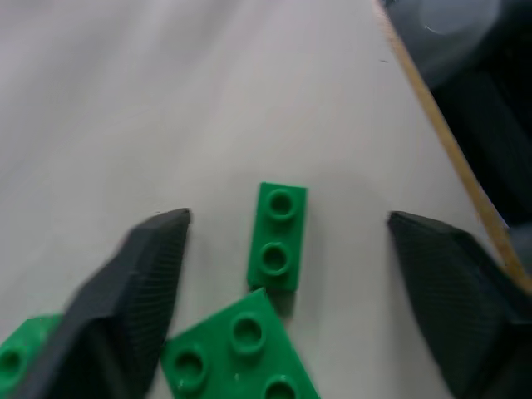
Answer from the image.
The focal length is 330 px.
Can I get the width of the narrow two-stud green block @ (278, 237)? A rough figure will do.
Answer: 14 millimeters.
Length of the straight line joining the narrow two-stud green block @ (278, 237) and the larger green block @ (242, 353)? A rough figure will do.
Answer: 34 millimeters.
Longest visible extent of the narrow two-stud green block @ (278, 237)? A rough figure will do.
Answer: 31 millimeters.
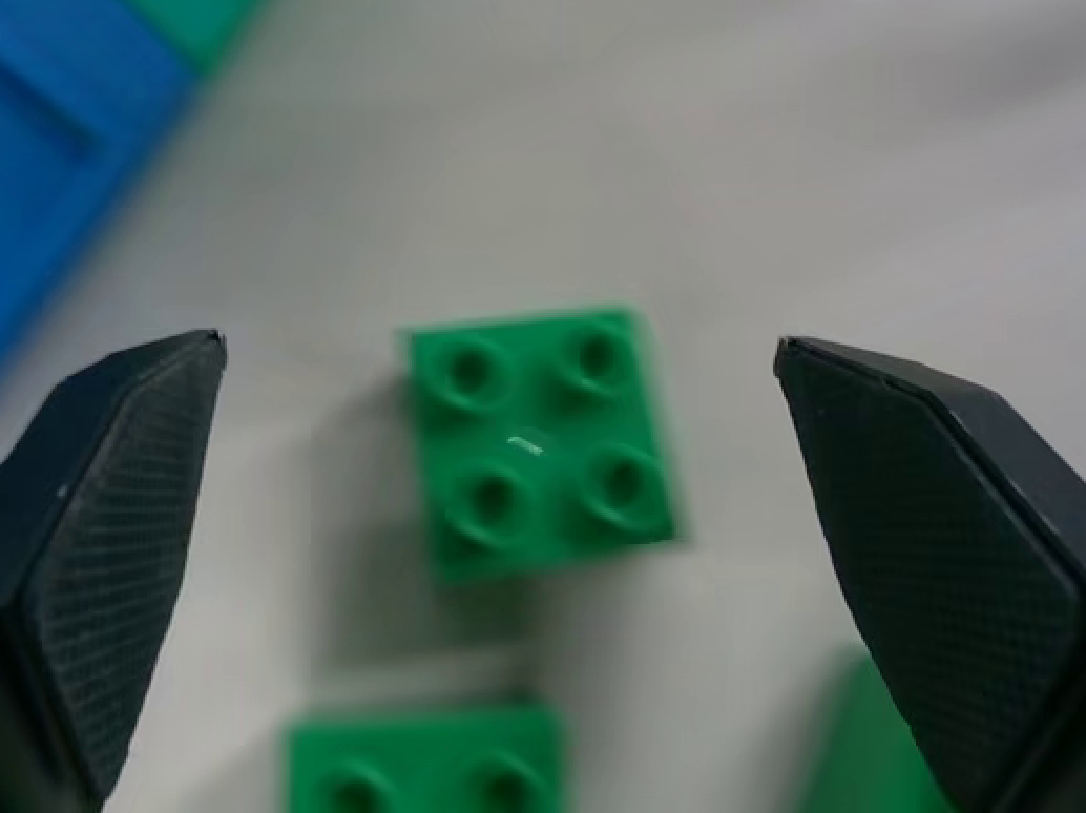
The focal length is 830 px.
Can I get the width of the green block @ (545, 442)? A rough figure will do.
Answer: 31 millimeters.
